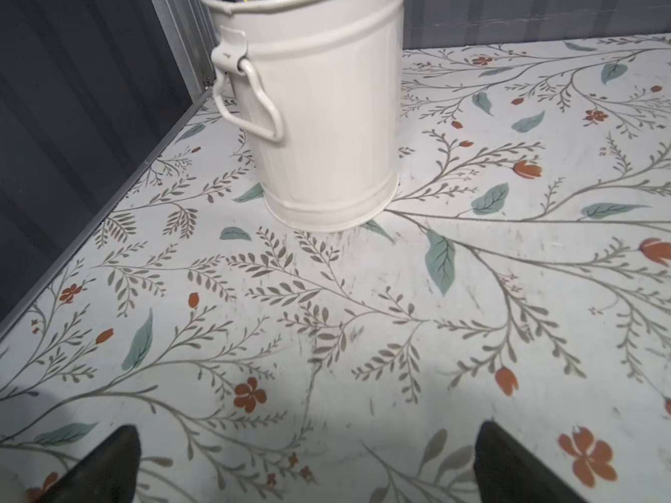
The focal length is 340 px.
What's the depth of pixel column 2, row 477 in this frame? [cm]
12.9 centimetres.
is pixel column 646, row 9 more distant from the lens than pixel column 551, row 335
Yes.
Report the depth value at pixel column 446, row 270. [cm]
17.8 centimetres.
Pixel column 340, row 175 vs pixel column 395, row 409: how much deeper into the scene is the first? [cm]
3.8 centimetres.
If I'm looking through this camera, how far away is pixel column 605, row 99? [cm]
25.4 centimetres.
